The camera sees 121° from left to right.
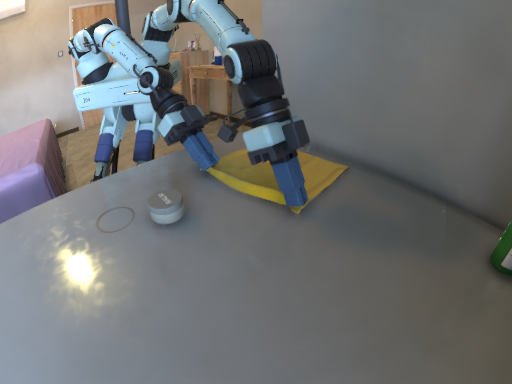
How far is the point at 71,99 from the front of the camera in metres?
2.800

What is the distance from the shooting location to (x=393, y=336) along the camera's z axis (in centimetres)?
19.6

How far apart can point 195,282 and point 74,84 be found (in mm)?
4071

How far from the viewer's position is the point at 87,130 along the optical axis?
9.999ft

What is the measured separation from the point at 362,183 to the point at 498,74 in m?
0.374

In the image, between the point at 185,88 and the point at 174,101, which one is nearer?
the point at 174,101

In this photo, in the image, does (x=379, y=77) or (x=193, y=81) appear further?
(x=193, y=81)

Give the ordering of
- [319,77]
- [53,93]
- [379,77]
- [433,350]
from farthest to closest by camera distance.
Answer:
[53,93] → [319,77] → [379,77] → [433,350]

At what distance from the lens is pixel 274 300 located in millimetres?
247

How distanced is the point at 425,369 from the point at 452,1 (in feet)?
1.904

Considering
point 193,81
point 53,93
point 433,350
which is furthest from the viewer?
point 53,93

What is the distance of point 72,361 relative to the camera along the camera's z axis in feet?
0.503

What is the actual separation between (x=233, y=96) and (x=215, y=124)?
1.377 feet

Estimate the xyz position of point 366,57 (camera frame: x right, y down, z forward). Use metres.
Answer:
(0.242, -0.294, 0.436)

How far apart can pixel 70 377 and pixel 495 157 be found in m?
0.715

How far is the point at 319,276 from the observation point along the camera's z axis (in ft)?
0.903

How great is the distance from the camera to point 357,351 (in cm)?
18.8

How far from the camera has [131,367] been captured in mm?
166

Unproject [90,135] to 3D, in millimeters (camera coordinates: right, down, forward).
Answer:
(-2329, -795, 2802)

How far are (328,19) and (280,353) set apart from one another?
2.079 ft

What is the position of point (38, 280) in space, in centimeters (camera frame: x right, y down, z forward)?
(-30.6, 12.5, 22.8)

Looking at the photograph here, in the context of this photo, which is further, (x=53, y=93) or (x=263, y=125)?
(x=53, y=93)

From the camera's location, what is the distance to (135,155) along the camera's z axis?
808 millimetres
